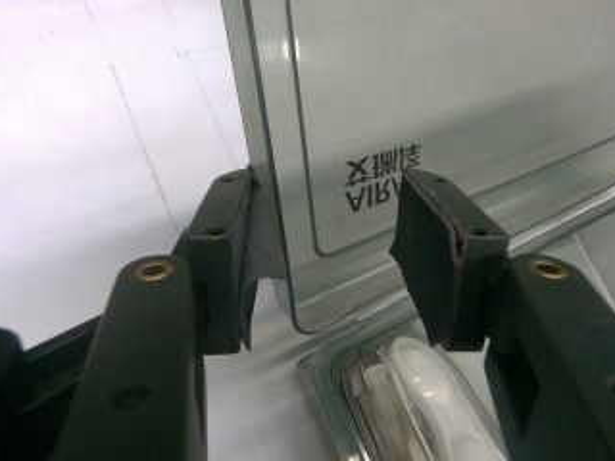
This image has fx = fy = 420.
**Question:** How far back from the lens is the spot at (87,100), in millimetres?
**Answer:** Somewhere near 158 mm.

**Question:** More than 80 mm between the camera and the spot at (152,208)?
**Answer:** Yes.

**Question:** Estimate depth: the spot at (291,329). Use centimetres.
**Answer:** It's roughly 14.9 cm from the lens.

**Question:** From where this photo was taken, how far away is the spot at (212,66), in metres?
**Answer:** It's 0.176 m away.

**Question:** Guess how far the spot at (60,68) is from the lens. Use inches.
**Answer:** It's 6.3 in away.

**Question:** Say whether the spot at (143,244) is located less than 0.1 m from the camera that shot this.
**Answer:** No.

